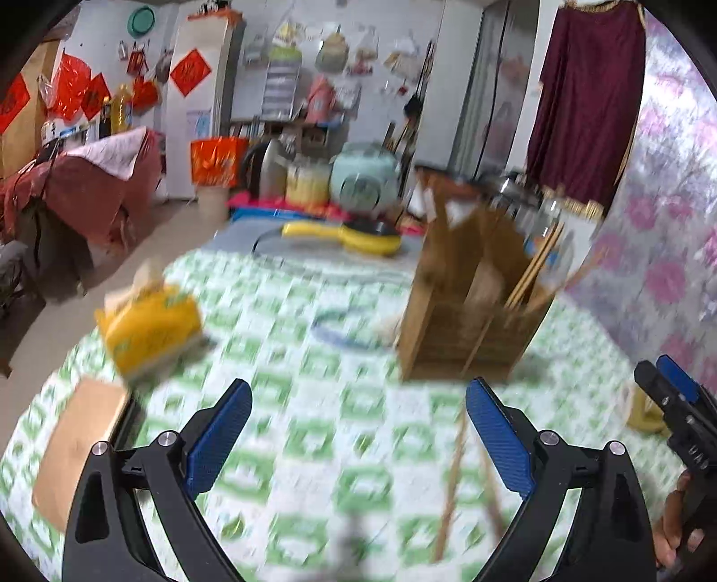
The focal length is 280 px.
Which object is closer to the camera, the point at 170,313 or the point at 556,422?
the point at 170,313

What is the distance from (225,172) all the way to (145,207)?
659 mm

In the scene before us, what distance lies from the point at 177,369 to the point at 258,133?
212.7 cm

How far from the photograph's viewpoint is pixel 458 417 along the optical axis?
0.874 ft

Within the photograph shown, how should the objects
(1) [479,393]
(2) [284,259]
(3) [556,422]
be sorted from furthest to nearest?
(2) [284,259], (3) [556,422], (1) [479,393]

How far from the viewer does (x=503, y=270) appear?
287mm

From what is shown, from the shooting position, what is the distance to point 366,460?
21.2cm

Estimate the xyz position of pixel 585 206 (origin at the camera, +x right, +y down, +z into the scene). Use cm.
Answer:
(72.4, -31.8, 62.3)

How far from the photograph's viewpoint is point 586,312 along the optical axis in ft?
1.79

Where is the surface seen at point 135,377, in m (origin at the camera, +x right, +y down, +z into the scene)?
(-0.231, 0.075, 0.207)

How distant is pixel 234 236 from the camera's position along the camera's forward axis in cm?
61.7

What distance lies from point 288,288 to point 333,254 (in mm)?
190

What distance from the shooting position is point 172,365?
0.816 feet

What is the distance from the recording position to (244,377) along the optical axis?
26.3cm

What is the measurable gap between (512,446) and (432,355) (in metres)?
0.21

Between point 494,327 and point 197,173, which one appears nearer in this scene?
point 494,327

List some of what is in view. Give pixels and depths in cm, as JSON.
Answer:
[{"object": "wooden utensil holder", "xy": [471, 309], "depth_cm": 24.9}, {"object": "loose chopsticks", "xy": [453, 484], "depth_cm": 19.8}, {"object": "green-checked desk", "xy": [314, 430], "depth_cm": 22.9}]

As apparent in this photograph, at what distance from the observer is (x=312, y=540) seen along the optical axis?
143 millimetres
